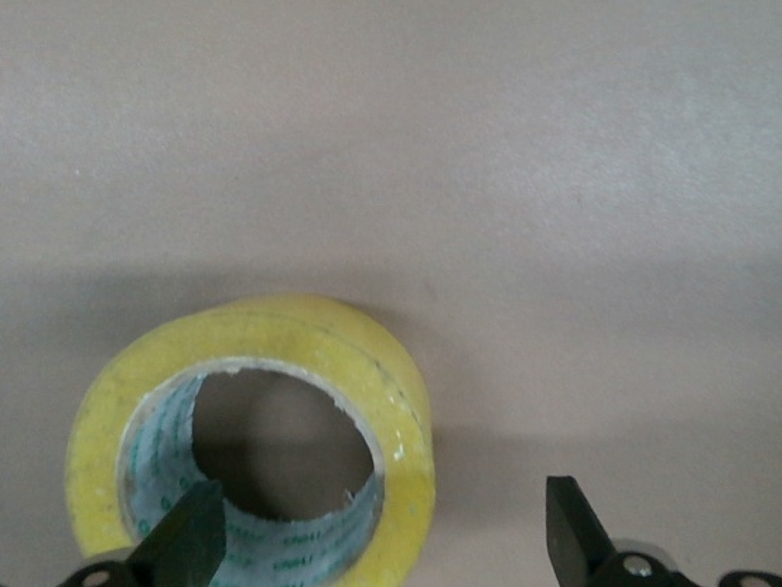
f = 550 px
how far to strafe and how far to raise or lower to aim at the tape near (x=323, y=570)
(a) left by 1.9 cm, up by 2.5 cm
(b) left by 1.9 cm, down by 2.5 cm
b
